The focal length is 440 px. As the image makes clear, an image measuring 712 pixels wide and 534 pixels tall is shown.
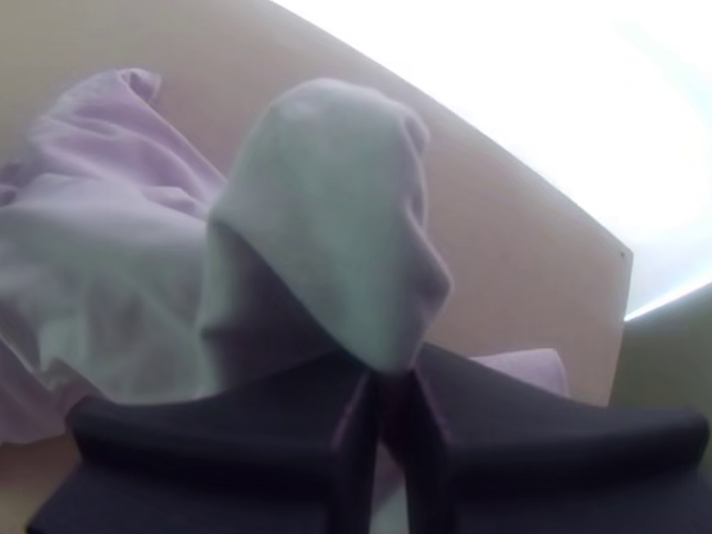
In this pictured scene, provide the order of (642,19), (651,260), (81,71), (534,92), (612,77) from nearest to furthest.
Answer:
(81,71) → (642,19) → (612,77) → (534,92) → (651,260)

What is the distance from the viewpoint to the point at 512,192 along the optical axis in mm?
456

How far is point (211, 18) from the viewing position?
0.431m

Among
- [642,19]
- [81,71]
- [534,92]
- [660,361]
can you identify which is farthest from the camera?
[660,361]

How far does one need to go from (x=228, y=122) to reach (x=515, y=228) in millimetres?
307

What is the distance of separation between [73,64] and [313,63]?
26.8 centimetres

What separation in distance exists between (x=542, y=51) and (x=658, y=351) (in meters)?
0.731

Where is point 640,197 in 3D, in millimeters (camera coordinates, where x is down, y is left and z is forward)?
(-111, -481, 627)

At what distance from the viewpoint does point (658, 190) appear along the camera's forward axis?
23.47 inches

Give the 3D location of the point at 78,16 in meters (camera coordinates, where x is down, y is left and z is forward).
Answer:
(-0.282, 0.336, 0.378)

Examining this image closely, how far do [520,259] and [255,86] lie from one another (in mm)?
321

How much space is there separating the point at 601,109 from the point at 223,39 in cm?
54.0

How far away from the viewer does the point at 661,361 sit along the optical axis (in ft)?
2.694

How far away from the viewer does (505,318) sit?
390 mm

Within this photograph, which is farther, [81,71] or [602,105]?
[602,105]

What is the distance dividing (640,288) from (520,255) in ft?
1.800

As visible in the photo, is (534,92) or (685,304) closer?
(534,92)

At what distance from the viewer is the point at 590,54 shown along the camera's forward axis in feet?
1.671

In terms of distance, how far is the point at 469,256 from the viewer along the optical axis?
404mm

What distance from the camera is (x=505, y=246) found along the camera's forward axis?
42.3 centimetres

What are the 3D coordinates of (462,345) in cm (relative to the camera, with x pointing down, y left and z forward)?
(6.8, -9.0, 36.5)

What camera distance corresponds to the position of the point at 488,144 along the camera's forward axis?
477mm

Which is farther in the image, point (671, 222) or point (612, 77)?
point (671, 222)
